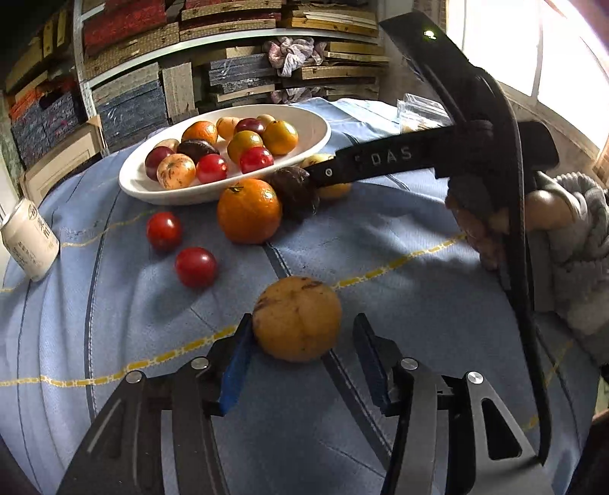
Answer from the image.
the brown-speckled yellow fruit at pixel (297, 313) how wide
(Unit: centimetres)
about 4.1 centimetres
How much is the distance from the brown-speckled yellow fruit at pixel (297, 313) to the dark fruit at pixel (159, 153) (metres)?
about 0.221 metres
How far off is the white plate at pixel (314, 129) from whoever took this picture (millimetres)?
about 253 millimetres
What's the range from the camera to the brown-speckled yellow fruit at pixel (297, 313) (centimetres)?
about 10.0 centimetres
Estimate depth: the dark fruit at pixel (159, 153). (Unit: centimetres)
about 19.2 centimetres
